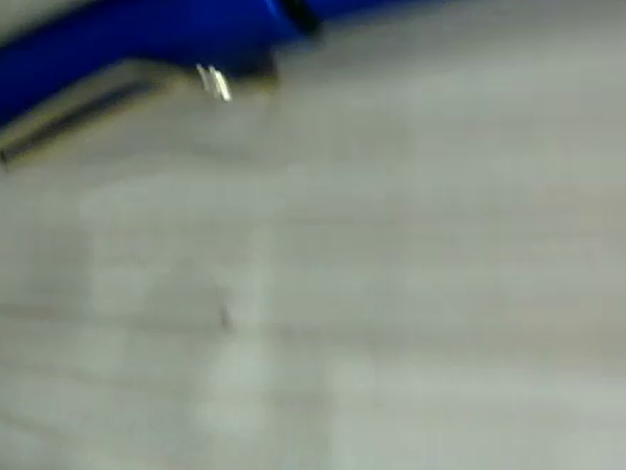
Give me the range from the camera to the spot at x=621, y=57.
approximately 7.1 cm
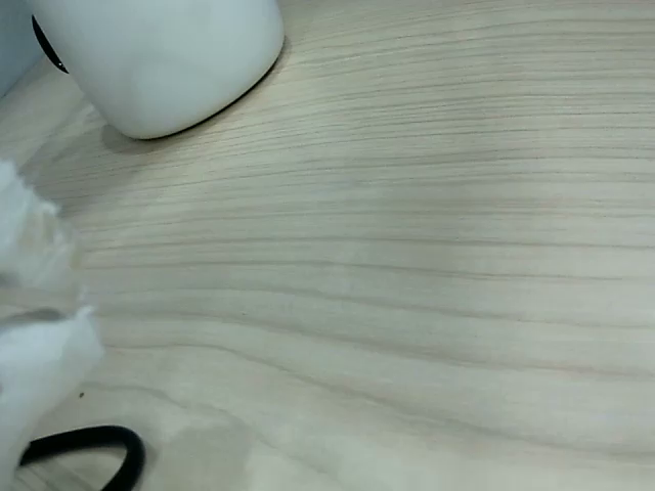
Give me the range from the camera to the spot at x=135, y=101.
approximately 11.5 cm
